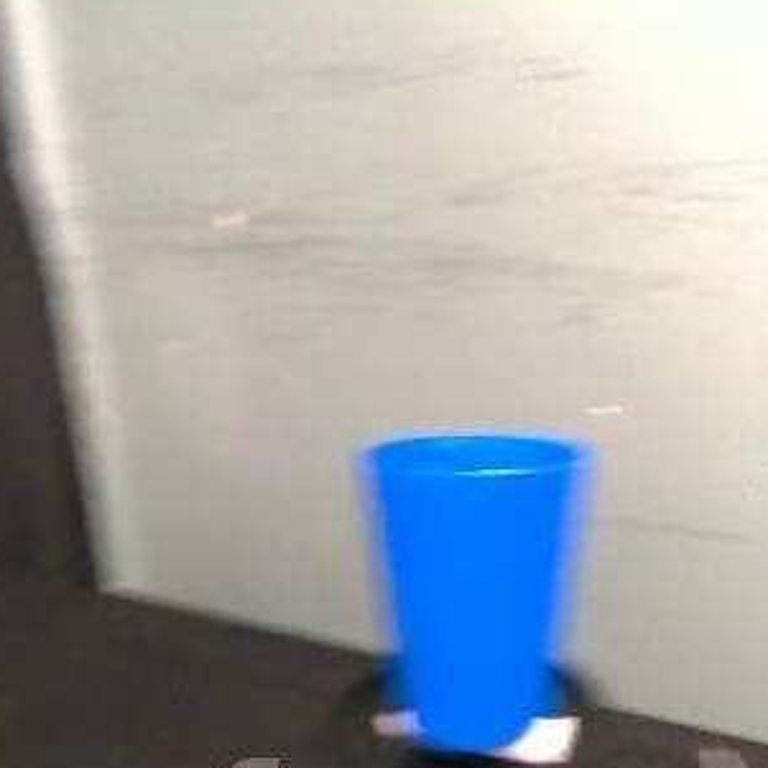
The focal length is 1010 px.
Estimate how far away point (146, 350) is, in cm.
92.5
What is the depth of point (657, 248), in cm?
67.2
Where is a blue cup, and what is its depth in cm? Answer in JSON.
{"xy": [478, 516], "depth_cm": 25.7}
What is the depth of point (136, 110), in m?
0.837
